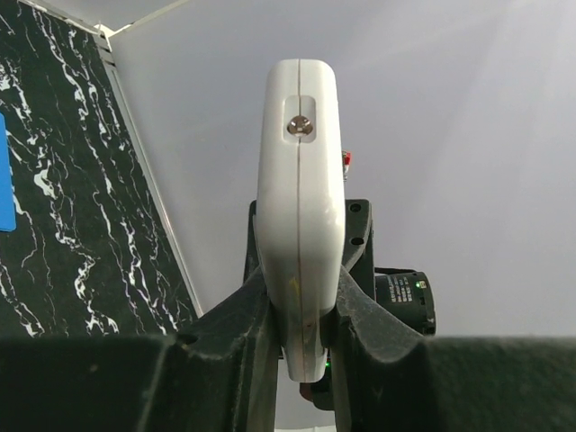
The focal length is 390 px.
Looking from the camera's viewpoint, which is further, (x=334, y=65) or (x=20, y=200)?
(x=334, y=65)

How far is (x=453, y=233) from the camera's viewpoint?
705 millimetres

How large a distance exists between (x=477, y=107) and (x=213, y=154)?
20.18 inches

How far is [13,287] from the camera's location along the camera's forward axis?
1.507 ft

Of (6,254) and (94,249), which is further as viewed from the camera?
(94,249)

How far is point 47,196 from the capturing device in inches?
21.45

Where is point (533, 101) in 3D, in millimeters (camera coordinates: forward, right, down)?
(638, 420, -196)

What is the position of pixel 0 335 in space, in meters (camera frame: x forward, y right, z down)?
(0.431, -0.308, 0.128)

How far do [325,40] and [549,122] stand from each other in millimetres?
423

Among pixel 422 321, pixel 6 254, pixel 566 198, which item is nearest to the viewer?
pixel 422 321

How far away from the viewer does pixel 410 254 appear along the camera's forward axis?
0.731 meters

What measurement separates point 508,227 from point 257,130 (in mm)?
507

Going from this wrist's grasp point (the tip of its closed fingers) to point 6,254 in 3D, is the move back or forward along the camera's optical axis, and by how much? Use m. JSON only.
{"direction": "forward", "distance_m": 0.316}

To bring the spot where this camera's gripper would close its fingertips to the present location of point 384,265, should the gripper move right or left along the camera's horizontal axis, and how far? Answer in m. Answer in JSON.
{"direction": "right", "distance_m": 0.183}

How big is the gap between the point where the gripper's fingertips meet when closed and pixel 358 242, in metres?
0.090

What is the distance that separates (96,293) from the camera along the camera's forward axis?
0.569 m

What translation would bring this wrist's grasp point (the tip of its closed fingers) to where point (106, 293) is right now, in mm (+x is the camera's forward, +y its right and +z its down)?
(437, -273, 96)

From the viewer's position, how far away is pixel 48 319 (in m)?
0.485

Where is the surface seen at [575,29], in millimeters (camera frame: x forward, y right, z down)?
(608, 473, -308)

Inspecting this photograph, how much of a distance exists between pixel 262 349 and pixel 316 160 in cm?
4.6

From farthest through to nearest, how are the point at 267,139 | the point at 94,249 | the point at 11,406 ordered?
the point at 94,249 → the point at 267,139 → the point at 11,406

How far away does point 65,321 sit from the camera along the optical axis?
0.507 meters

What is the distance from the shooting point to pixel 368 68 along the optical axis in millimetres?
710

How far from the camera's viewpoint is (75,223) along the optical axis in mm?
574

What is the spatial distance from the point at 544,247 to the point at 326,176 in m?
0.751

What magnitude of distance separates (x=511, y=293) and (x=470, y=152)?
27.4 cm

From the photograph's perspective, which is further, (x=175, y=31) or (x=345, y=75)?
(x=175, y=31)
